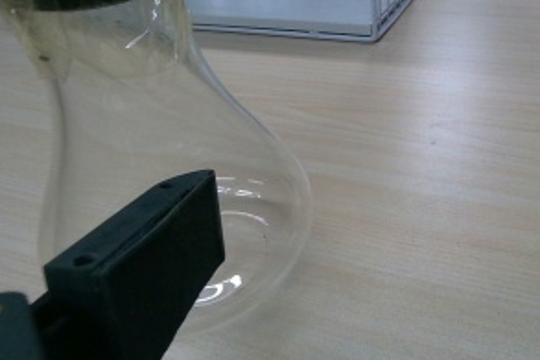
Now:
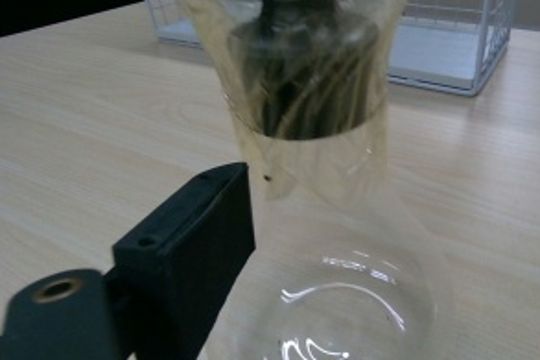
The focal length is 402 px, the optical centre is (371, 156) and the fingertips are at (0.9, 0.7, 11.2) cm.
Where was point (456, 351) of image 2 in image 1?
[326, 256]
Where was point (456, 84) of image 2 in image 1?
[354, 31]
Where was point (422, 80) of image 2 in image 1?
[321, 31]
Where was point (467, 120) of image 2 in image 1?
[366, 63]
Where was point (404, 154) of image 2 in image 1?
[298, 97]
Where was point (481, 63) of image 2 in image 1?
[380, 10]
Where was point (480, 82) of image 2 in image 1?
[380, 28]
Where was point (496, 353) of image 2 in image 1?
[366, 253]
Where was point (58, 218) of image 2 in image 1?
out of view
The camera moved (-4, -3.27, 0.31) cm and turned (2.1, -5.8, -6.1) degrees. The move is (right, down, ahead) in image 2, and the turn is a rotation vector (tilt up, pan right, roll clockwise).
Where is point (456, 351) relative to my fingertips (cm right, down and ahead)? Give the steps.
Same point in image 1: (326, 256)
Lens distortion: small
Corrected for the turn = (326, 256) rotated by (-2.1, 5.8, 6.1) degrees = (355, 268)
Shift in x = 355 - 456 = -101 px
Pixels from centre = 355 - 371 = -16 px
Depth = (focal length * move right - pixels from centre * move ahead) / shift = (402 * (-4) - (-16) * 0.31) / (-101) = (-1608 - (-4.96)) / (-101) = -1603.04 / (-101) = 15.9 cm
Right of the camera = (x - centre x) * depth / focal length = (456 - 371) * 15.9 / 402 = 3.4 cm
Down from the camera = (y - centre y) * depth / focal length = (351 - 156) * 15.9 / 402 = 7.7 cm
From the fingertips = (right, down, depth) - fingertips = (3.4, 7.7, 15.9) - (0.9, 0.7, 11.2) = (2.5, 7.0, 4.7) cm
Between the fingers? no
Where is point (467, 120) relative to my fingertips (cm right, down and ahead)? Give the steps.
Same point in image 1: (366, 63)
Lens distortion: small
Corrected for the turn = (366, 63) rotated by (-2.1, 5.8, 6.1) degrees = (416, 80)
Shift in x = 416 - 467 = -51 px
Pixels from centre = 416 - 371 = 45 px
Depth = (focal length * move right - pixels from centre * move ahead) / shift = (402 * (-4) - 45 * 0.31) / (-51) = (-1608 - 13.95) / (-51) = -1621.95 / (-51) = 31.8 cm
Right of the camera = (x - centre x) * depth / focal length = (467 - 371) * 31.8 / 402 = 7.6 cm
Down from the camera = (y - centre y) * depth / focal length = (120 - 156) * 31.8 / 402 = -2.8 cm
From the fingertips = (right, down, depth) - fingertips = (7.6, -2.8, 31.8) - (0.9, 0.7, 11.2) = (6.7, -3.5, 20.6) cm
Between the fingers? no
